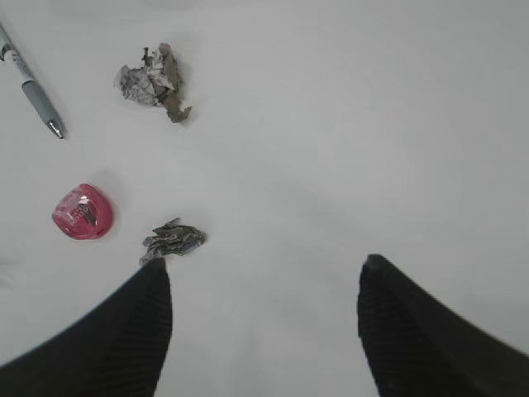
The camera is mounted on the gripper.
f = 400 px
<question>Using the paper near (151, 84) as the origin, is the pink pencil sharpener near (83, 215) up or down along the image's vertical axis?</question>
<answer>down</answer>
<question>Would the fingertips end up beyond the paper near (151, 84) if the gripper moved forward exactly 40 centimetres?</question>
<answer>yes</answer>
<question>Quick one: is the paper near (151, 84) right or left of the gripper in the frame?</question>
<answer>left</answer>
